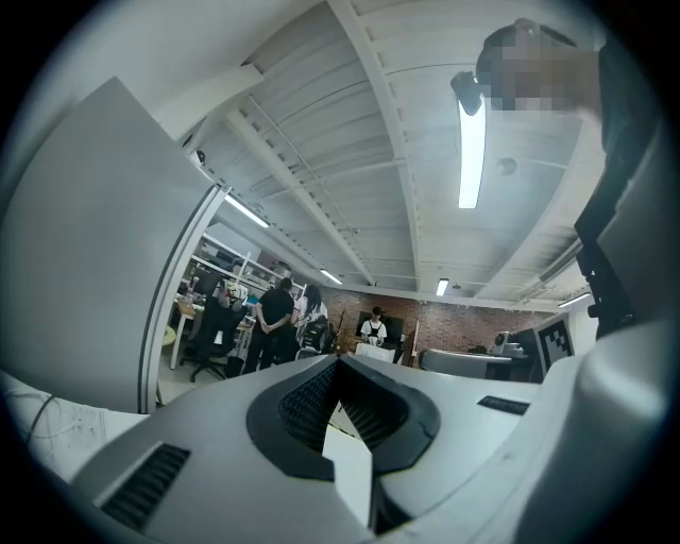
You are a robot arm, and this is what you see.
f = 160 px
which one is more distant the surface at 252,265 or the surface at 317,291 That's the surface at 252,265.
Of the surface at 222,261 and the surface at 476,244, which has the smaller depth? The surface at 476,244 is in front.
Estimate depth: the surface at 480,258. I'd estimate 8.5 ft.
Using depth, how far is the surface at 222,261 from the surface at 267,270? Roughly 3.3 ft in a straight line.
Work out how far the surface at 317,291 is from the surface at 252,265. It's about 7.2 ft.
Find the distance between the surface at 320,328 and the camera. That's 5.9 ft.
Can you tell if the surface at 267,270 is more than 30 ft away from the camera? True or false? false
